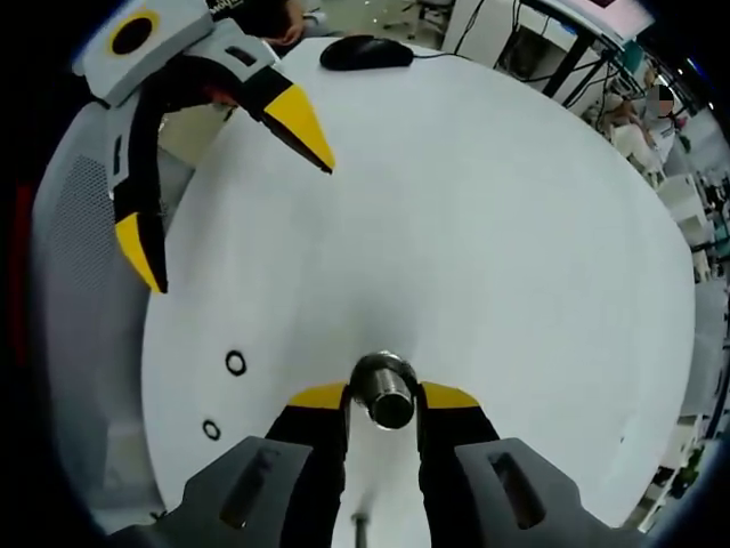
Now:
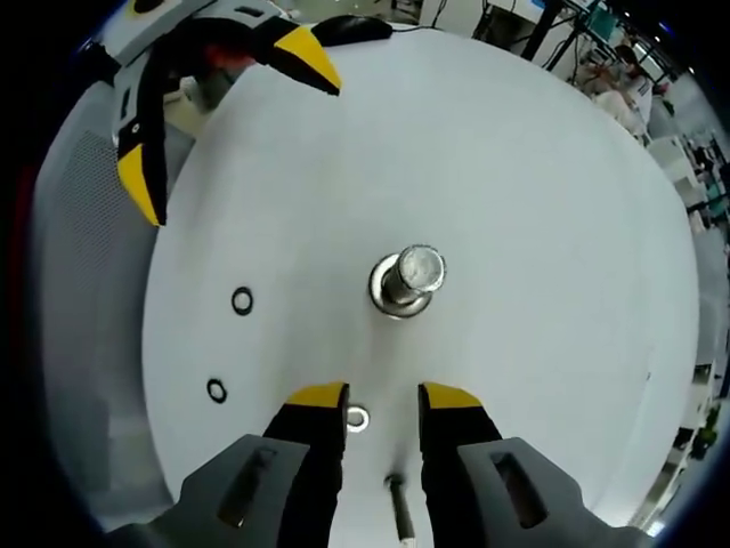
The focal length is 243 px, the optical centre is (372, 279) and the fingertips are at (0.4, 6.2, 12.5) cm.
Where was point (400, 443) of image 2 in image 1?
[369, 485]
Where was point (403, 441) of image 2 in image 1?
[371, 483]
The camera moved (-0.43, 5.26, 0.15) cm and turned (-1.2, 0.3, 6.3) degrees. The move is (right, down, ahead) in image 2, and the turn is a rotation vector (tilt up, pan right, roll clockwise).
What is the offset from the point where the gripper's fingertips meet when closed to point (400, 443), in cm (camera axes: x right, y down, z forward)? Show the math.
Same point in image 1: (369, 485)
Lens distortion: too large to triangulate
Depth ~ 13.3 cm
Right of the camera ~ 1.9 cm
Down from the camera ~ 10.8 cm
Offset = (right, down, depth) - fingertips = (1.9, 10.8, 13.3) - (0.4, 6.2, 12.5) = (1.5, 4.6, 0.8) cm
Is that point where the fingertips would close? no
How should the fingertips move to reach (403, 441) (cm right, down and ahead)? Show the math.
Same point in image 1: (371, 483)
Lens distortion: too large to triangulate
Depth ~ 13.3 cm
Right of the camera ~ 2.0 cm
Down from the camera ~ 10.6 cm
Offset = (right, down, depth) - fingertips = (2.0, 10.6, 13.3) - (0.4, 6.2, 12.5) = (1.6, 4.4, 0.8) cm
Is that point where the fingertips would close? no
